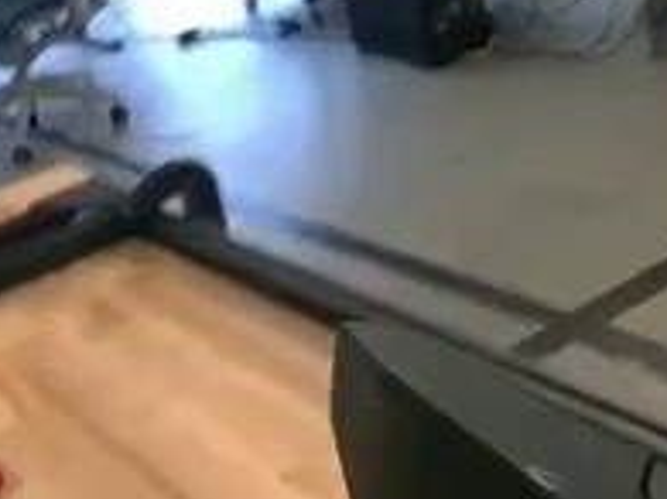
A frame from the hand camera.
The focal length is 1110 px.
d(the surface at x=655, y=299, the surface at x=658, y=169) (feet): 2.0
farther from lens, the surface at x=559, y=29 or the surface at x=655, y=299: surface at x=559, y=29
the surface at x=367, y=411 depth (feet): 0.3
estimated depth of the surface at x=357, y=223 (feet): 9.3
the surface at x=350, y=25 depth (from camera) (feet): 13.4
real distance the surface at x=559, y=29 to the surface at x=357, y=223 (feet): 4.7
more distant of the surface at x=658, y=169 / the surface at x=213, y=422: surface at x=658, y=169
